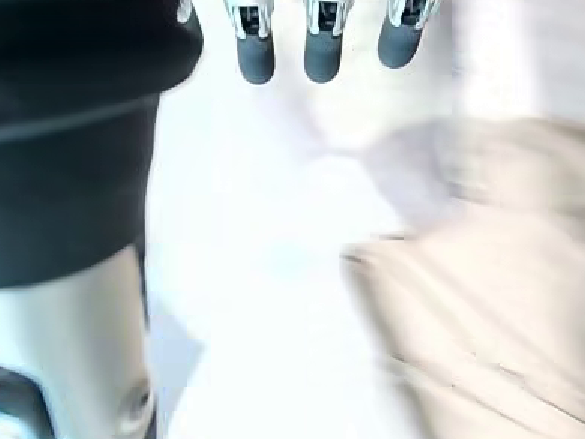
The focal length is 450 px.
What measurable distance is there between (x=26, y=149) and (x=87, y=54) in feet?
0.041

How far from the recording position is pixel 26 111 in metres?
0.046

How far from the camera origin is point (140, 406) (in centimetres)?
8.3

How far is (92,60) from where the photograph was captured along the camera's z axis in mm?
47

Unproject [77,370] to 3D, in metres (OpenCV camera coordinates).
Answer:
(-0.033, 0.023, 0.072)

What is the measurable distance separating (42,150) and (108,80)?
0.43 inches

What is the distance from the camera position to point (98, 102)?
0.164 feet

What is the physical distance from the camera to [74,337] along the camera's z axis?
69mm

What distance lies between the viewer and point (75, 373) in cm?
7.2

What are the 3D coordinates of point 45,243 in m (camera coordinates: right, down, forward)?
(-0.031, 0.003, 0.058)

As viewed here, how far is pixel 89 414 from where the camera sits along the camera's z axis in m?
0.076

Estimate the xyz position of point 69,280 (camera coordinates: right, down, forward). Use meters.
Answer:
(-0.030, 0.008, 0.063)

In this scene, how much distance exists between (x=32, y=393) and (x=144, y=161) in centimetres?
3.9

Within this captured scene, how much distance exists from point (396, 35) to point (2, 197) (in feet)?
0.456

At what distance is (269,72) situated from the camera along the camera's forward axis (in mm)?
189

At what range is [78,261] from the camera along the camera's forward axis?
0.062 meters
